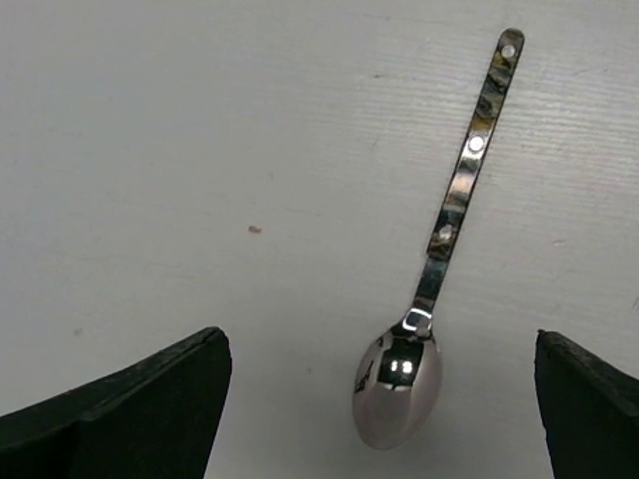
> What is the lateral distance, with direction, from the gripper tips to the spoon at (399, 385)?
right 0.2 inches
> How far should I advance the hand so its fingertips are level with the spoon at (399, 385)?
1.8 inches
